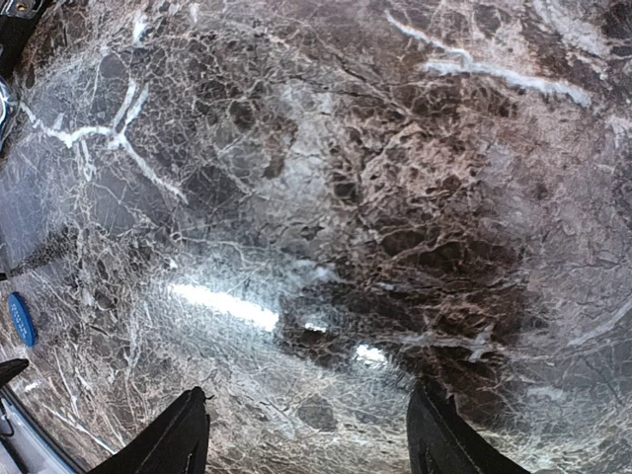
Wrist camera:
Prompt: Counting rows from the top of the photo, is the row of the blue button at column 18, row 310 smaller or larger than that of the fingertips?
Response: Smaller

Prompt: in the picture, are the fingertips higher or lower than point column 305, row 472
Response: Higher

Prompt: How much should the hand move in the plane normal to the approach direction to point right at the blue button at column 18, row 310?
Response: Left: 24.1 cm and down: 5.6 cm

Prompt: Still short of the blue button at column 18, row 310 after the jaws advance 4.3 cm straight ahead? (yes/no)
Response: Yes

